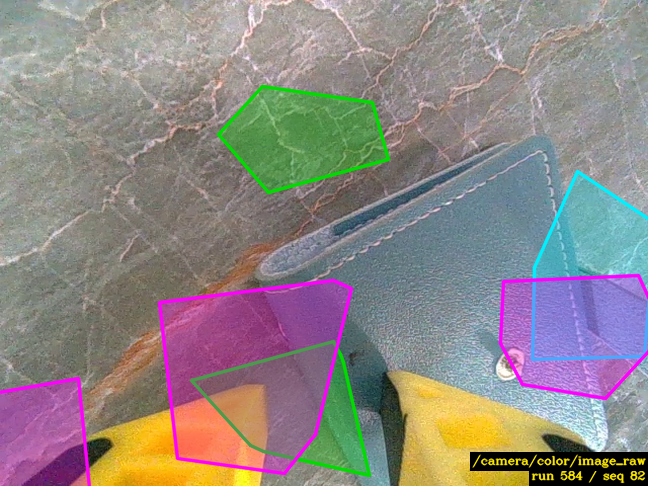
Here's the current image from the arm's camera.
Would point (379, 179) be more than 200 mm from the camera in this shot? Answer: no
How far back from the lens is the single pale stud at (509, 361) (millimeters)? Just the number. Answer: 100
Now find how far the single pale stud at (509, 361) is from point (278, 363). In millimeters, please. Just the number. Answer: 58
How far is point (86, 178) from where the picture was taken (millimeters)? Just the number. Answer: 75
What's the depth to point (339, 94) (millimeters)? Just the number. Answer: 89
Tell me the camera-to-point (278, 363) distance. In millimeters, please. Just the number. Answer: 100
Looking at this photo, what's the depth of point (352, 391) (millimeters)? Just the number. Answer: 88
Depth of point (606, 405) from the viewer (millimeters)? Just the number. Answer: 158
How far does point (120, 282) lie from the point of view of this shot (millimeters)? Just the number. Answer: 82
